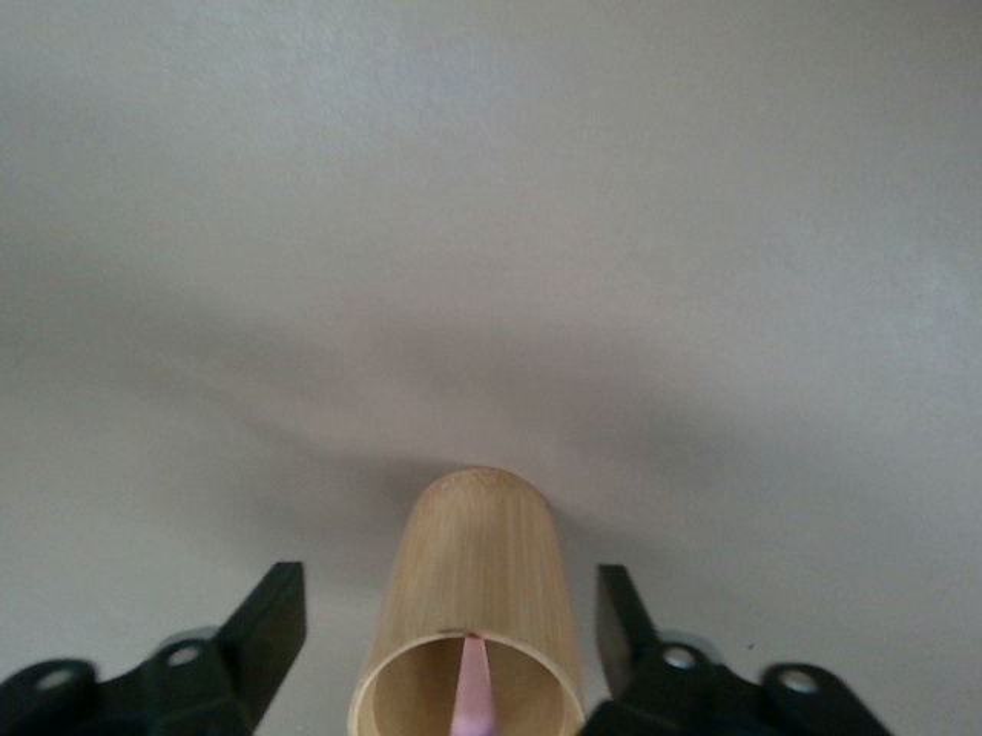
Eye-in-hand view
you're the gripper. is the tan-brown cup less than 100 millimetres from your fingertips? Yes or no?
yes
